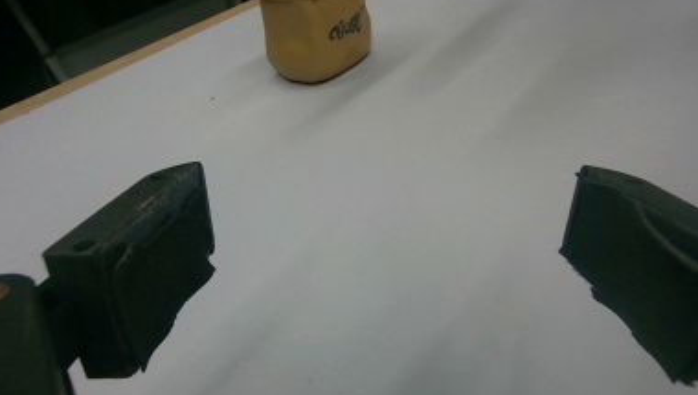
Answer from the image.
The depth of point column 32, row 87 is 1367 millimetres.
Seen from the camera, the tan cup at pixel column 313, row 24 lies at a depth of 273 millimetres.
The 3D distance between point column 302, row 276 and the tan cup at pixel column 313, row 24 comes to 181 millimetres.
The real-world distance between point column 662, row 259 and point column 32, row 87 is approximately 1760 millimetres.
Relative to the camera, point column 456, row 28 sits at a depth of 343 millimetres.
